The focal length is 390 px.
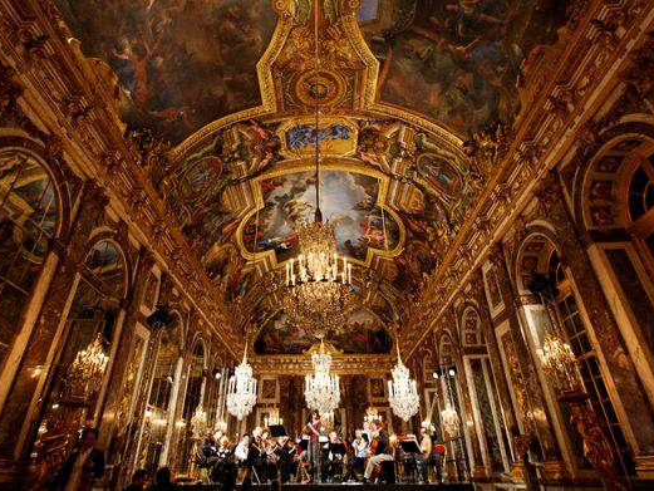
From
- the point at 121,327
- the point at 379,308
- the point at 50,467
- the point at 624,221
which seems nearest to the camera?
the point at 50,467

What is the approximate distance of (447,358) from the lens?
12506 millimetres

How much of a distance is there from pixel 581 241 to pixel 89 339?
8.54 meters

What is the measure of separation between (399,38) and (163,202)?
613 cm

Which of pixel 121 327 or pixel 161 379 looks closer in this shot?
pixel 121 327

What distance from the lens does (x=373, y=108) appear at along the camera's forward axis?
9.49 metres

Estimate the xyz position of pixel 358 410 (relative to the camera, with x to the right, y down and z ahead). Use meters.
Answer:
(1.50, 7.98, 19.19)

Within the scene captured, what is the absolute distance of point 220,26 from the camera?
744 cm

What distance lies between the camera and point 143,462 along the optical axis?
869 centimetres

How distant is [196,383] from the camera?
1238 centimetres

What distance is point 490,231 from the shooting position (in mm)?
8794

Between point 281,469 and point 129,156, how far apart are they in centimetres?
771

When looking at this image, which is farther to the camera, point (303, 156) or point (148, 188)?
point (303, 156)

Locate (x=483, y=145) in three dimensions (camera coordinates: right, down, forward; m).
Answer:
(3.21, -2.06, 8.20)

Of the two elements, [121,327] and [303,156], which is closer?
[121,327]

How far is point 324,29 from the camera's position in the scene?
799 centimetres

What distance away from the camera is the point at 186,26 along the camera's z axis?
7.14 m

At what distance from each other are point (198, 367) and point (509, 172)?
10501mm

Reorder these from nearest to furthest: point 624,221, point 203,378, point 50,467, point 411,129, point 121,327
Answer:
point 50,467
point 624,221
point 121,327
point 411,129
point 203,378

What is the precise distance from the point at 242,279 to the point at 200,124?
797 centimetres

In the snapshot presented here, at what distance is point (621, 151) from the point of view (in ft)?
17.9

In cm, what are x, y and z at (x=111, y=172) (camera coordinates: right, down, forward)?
(-390, -131, 696)

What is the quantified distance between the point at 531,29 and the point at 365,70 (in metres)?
3.29
